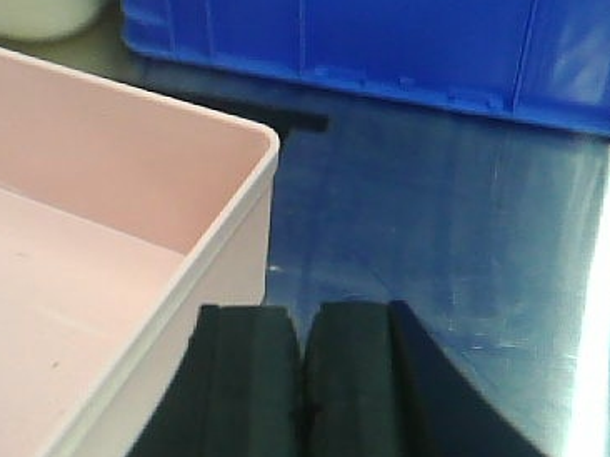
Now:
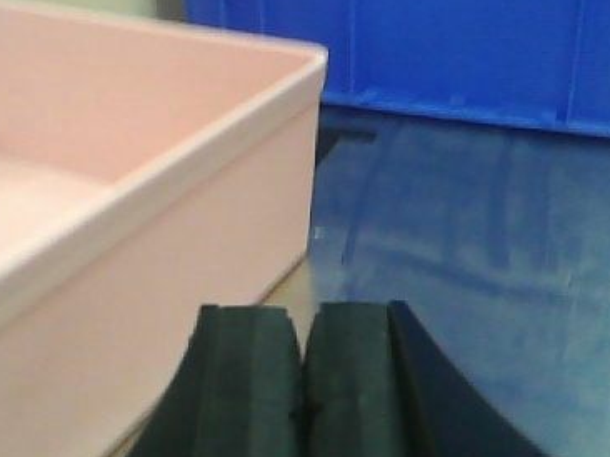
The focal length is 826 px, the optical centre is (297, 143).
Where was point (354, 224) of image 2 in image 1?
[308, 251]
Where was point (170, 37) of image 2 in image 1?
[116, 88]
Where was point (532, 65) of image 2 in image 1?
[483, 53]
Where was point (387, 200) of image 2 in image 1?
[340, 217]
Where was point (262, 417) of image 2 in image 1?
on the gripper
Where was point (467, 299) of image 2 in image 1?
hidden
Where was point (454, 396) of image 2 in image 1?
on the gripper
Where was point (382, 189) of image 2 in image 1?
[335, 200]
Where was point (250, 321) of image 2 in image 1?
on the gripper
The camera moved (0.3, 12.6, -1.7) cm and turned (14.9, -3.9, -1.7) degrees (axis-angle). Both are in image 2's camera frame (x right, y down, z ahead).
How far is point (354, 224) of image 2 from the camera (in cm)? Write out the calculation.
Match in image 1: (308, 251)
Lens distortion: small
Corrected for the turn = (308, 251) rotated by (-14.9, 3.9, 1.7) degrees = (361, 485)
Parallax in y = 485 − 224 = 261 px
Pixels from centre = 485 − 143 = 342 px
Depth = (focal length × move down − pixels from centre × move ahead) / parallax = (826 × 12.6 − 342 × (-1.7)) / 261 = (10407.6 − (-581.4)) / 261 = 10989 / 261 = 42.1 cm
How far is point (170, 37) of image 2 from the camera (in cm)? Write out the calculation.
Match in image 1: (116, 88)
Lens distortion: small
Corrected for the turn = (116, 88) rotated by (-14.9, 3.9, 1.7) degrees = (171, 300)
Parallax in y = 300 − 37 = 263 px
Pixels from centre = 300 − 143 = 157 px
Depth = (focal length × move down − pixels from centre × move ahead) / parallax = (826 × 12.6 − 157 × (-1.7)) / 263 = (10407.6 − (-266.9)) / 263 = 10674.5 / 263 = 40.6 cm
